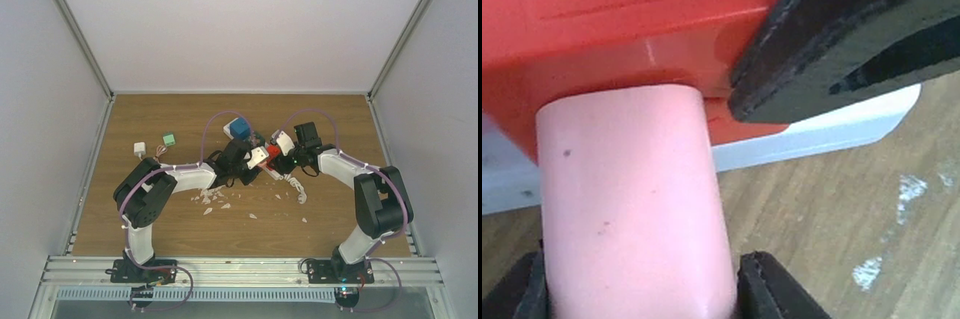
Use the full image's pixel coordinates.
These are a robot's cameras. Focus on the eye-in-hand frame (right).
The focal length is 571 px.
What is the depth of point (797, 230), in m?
0.15
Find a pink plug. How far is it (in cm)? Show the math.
Position in the image: (627, 212)
Edges: (545, 259), (725, 233)
Size in pixels = sqrt((725 - 545)^2 + (259 - 233)^2) = 182 px
True size ≈ 2.6 cm
Distance from the camera = focal length * true size / size in pixels = 571 * 2.6 / 182 = 8.2 cm
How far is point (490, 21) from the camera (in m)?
0.07
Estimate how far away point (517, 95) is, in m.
0.08
